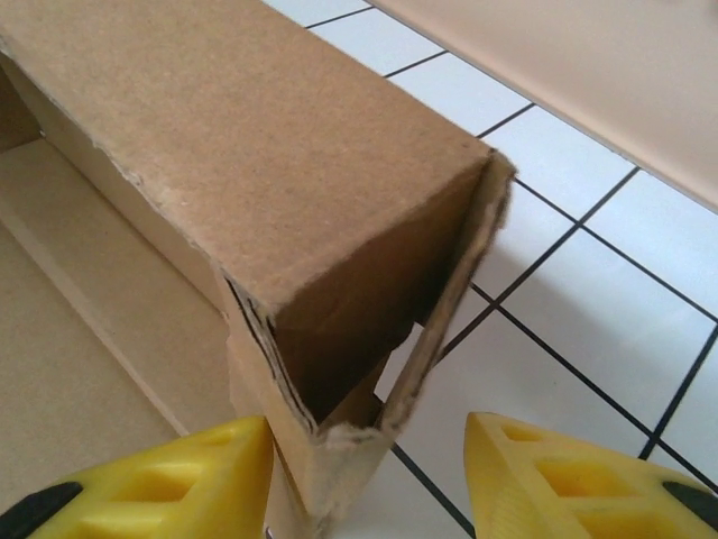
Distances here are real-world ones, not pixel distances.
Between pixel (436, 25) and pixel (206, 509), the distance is 48.5 cm.
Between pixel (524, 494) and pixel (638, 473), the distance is 1.9 cm.
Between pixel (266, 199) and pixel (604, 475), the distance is 6.6 cm.
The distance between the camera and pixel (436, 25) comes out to 44.2 cm.
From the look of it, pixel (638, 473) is 6.4 cm from the camera.
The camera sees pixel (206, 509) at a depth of 5.9 cm.
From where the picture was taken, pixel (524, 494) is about 6.1 cm away.
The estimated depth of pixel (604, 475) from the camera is 6.7 cm.
